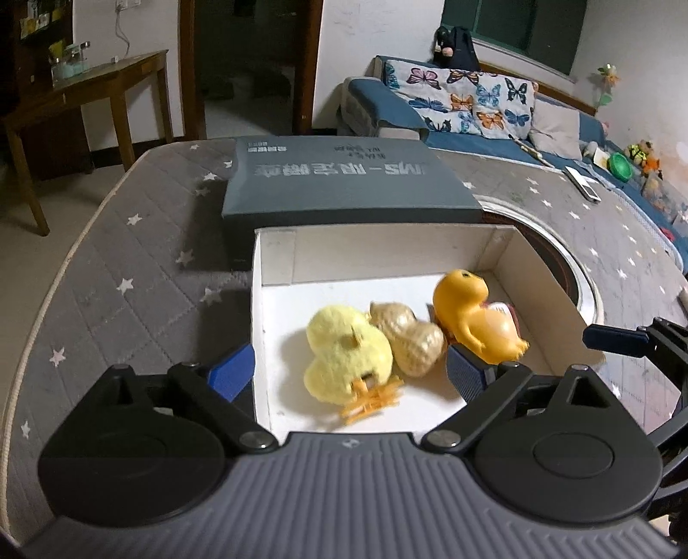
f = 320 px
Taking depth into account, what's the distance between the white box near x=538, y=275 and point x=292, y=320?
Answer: Roughly 9.9 in in a straight line.
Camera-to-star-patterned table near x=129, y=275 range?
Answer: Depth: 11.7 in.
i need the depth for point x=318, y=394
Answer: Maybe 8.4 in.
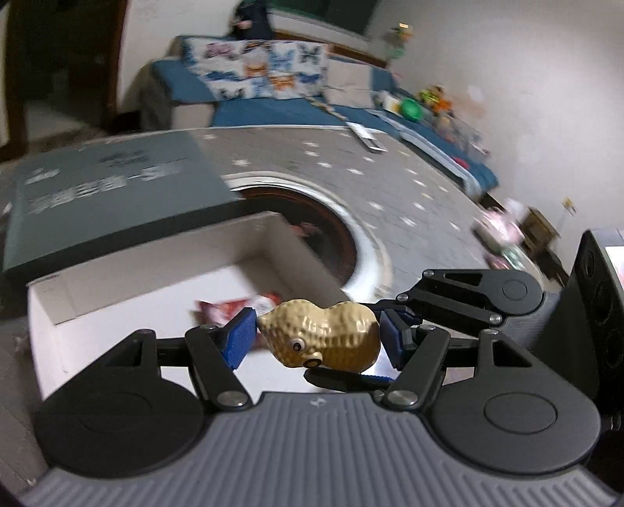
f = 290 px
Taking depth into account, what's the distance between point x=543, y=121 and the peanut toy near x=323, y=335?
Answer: Roughly 117.2 in in a straight line.
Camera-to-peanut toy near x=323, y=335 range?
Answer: Depth: 5.2 in.
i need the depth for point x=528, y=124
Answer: Maybe 80.4 in.
